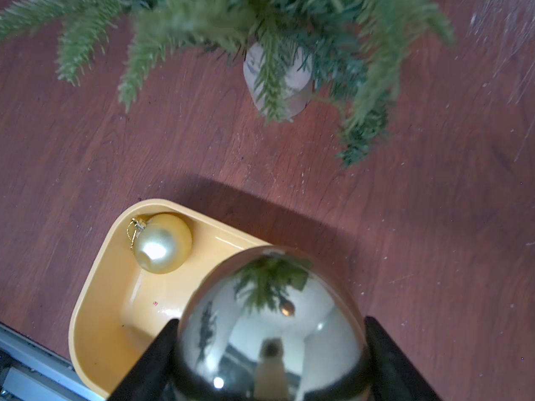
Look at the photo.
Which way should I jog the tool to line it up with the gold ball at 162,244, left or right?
left
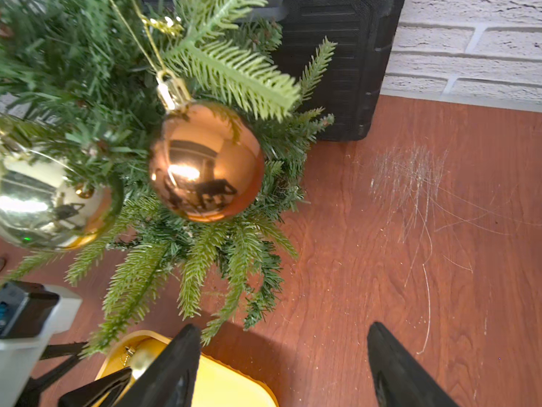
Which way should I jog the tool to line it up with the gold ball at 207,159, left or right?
left
